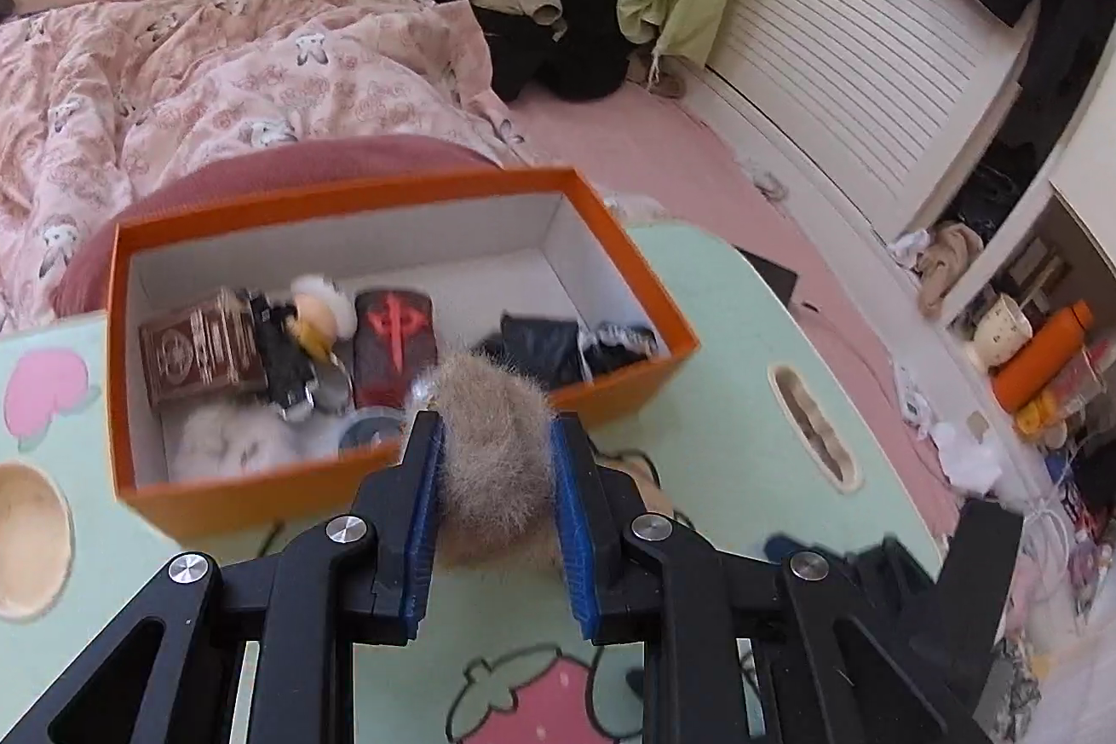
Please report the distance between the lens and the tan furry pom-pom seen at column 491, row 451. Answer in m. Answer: 0.107 m
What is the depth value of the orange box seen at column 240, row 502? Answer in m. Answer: 0.162 m
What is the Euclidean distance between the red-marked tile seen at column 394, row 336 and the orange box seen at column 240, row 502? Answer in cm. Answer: 10.0 cm
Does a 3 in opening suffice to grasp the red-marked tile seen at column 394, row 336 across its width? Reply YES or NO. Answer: YES
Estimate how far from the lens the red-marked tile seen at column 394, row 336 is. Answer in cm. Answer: 23.0 cm
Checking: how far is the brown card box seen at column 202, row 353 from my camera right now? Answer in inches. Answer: 8.0 in
